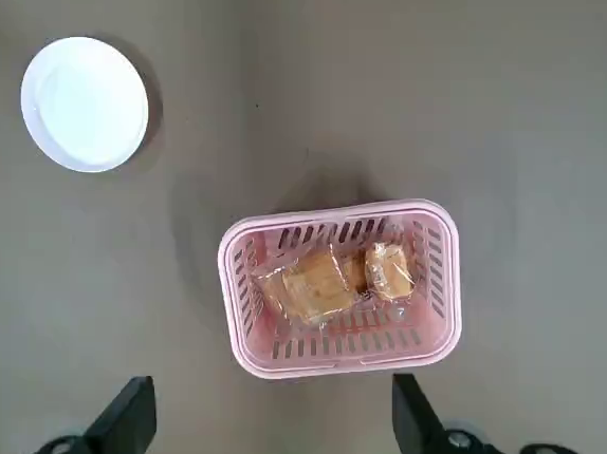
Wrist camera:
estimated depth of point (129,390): 12.8 centimetres
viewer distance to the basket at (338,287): 49.6 centimetres
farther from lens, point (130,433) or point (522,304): point (522,304)
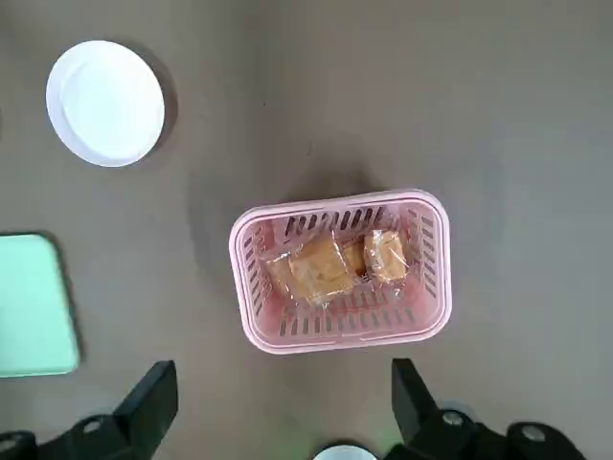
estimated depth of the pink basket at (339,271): 49.7 centimetres
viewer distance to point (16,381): 70.3 centimetres
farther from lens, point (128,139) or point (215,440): point (215,440)
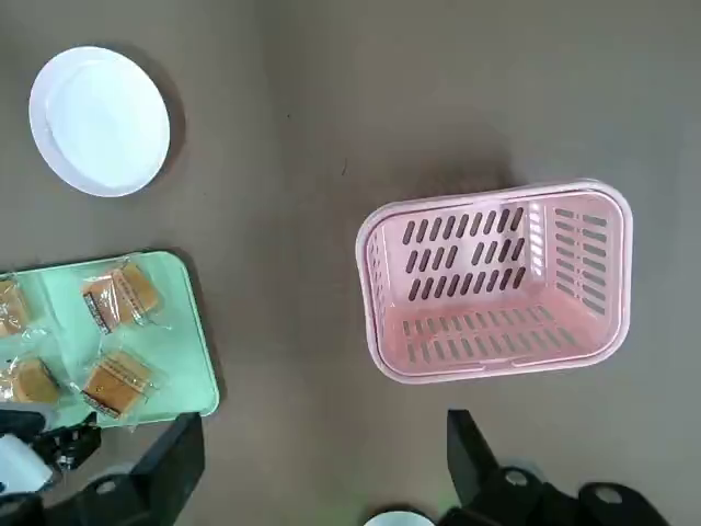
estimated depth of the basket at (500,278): 58.7 centimetres
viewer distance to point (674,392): 61.6 centimetres
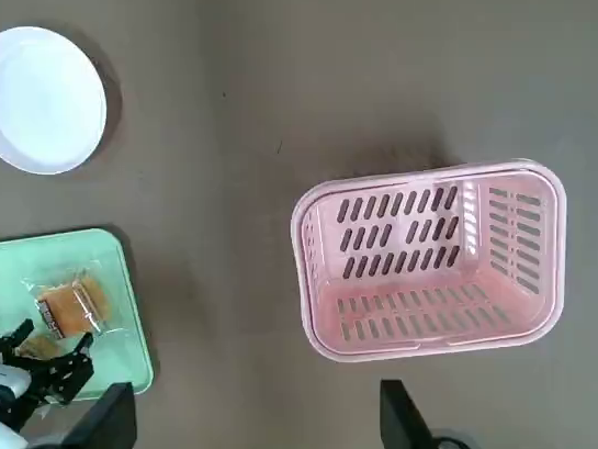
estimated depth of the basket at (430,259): 59.5 centimetres
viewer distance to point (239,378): 64.3 centimetres
